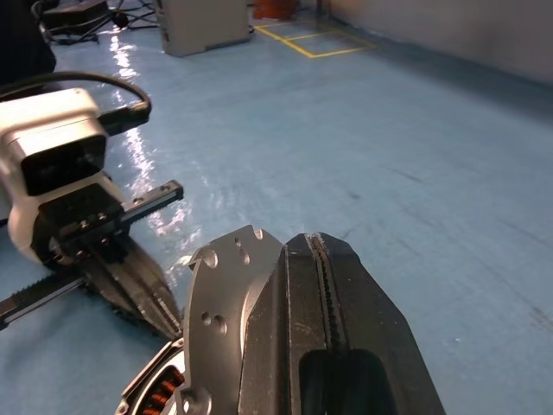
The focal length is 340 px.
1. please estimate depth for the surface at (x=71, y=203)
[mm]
185 millimeters
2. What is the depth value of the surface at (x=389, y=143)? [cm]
37.6 centimeters
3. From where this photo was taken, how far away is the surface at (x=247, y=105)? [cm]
47.8 centimeters
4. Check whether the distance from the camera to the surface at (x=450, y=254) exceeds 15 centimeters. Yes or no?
Yes
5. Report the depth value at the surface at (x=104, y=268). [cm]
18.3 centimeters
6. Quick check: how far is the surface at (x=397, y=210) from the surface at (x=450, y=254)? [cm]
5.7 centimeters
